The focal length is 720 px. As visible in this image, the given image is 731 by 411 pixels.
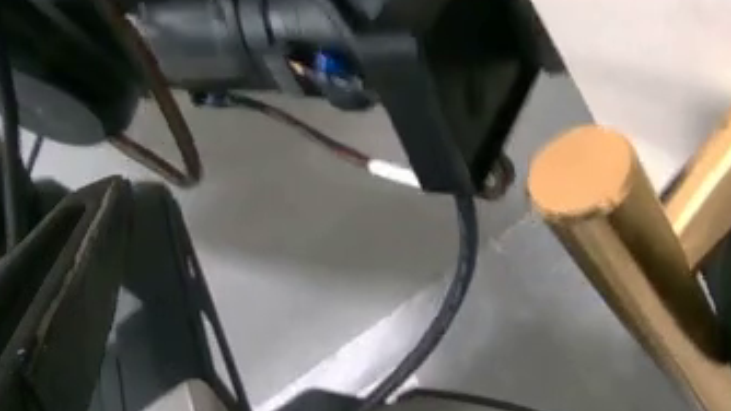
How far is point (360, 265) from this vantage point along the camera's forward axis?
884 mm

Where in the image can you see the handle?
[664,243]

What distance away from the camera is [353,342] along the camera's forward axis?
38.48 inches

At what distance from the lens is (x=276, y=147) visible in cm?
73.7

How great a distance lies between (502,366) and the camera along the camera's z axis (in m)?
0.847
